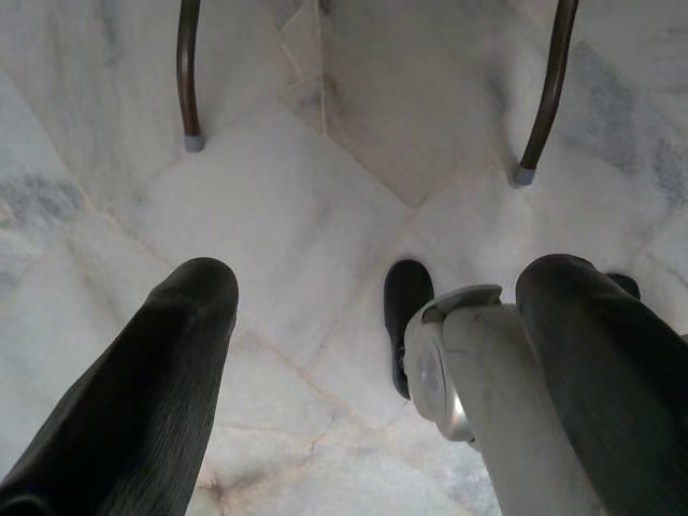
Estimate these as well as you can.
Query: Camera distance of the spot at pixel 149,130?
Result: about 59.3 cm
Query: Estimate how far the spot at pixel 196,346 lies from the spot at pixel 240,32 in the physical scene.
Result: about 61.2 cm
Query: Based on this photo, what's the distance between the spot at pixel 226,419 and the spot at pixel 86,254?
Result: about 29.8 cm
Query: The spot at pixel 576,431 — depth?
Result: about 7.9 cm
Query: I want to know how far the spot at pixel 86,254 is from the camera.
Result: about 60.1 cm
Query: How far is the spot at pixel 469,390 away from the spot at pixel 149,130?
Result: about 55.6 cm
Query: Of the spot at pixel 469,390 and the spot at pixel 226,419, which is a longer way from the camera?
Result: the spot at pixel 226,419
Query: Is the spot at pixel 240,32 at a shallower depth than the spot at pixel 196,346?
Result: no
